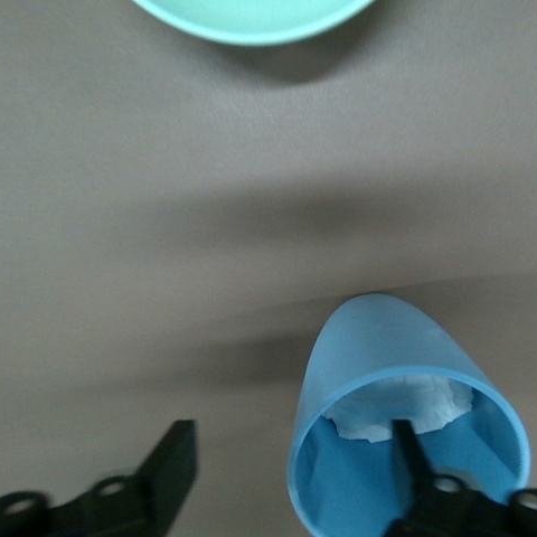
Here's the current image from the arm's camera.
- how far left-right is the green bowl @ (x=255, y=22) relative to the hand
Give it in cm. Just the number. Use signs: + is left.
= +1.6
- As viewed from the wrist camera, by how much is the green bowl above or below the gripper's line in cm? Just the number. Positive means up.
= +16.2
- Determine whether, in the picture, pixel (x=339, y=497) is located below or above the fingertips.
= below
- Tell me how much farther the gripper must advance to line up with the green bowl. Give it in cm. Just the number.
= 2.3
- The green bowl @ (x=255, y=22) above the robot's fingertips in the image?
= yes
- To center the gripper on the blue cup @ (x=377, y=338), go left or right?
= right
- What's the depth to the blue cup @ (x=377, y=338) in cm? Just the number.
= 15.8
